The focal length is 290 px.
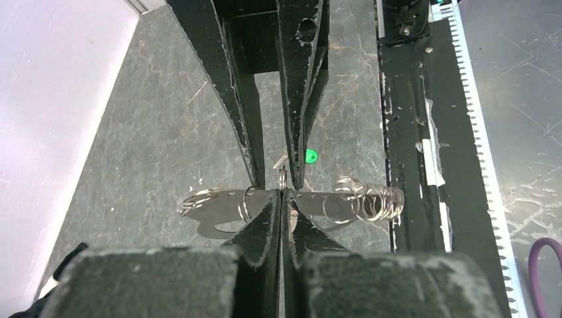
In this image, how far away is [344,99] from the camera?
48.9 centimetres

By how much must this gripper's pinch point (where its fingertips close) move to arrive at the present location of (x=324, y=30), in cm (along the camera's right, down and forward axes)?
(2.3, -8.9, 0.5)

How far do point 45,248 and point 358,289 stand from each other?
0.825 meters

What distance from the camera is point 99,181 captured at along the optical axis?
652 mm

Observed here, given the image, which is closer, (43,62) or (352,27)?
(352,27)

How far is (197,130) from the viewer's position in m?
0.596

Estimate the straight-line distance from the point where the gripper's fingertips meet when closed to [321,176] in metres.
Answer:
0.305

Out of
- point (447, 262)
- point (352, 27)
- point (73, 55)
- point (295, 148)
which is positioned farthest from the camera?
point (73, 55)

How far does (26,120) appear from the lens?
0.628 meters

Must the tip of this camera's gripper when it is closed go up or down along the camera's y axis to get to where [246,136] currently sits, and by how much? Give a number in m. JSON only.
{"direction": "up", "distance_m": 0.031}

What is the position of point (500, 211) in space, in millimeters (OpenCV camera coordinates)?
(258, 61, 340)

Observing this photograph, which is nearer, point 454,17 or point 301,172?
point 301,172

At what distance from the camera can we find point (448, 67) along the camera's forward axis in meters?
0.437

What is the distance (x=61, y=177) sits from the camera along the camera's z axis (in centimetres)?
68.1

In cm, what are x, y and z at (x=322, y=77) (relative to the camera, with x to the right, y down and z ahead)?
(2.3, -5.0, 17.5)

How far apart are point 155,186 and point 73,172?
284 millimetres

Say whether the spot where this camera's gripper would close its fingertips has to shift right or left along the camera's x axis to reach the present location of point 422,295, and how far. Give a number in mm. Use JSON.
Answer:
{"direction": "right", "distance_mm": 17}

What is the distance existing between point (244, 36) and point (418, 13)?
0.460 m

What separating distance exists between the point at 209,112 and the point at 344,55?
0.295m

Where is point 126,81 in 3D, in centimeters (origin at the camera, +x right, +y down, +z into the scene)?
(-43.7, -21.6, 77.9)

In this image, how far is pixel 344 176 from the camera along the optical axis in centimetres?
43.5

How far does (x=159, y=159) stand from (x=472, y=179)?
22.14 inches

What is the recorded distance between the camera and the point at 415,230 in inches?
14.53

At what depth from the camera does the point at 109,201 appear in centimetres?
61.3

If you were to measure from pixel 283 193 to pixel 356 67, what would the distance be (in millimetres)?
423

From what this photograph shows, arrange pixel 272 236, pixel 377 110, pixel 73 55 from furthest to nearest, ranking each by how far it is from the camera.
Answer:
pixel 73 55, pixel 377 110, pixel 272 236

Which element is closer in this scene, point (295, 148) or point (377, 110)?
point (295, 148)
